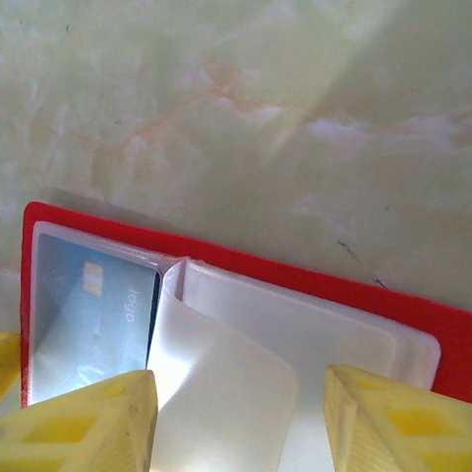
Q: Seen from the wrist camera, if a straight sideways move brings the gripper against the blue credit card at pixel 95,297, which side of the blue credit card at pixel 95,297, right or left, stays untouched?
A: left
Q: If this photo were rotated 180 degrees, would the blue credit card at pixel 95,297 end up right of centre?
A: yes
